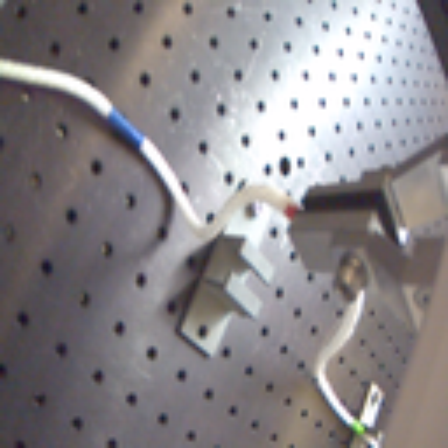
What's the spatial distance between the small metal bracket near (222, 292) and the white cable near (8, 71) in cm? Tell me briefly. approx 15.1 cm
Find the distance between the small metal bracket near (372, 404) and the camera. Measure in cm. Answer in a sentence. It's about 35.1 cm away.
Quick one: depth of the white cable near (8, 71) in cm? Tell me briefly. Maybe 15.7 cm.
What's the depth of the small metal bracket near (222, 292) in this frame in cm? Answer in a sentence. Its depth is about 21.7 cm.
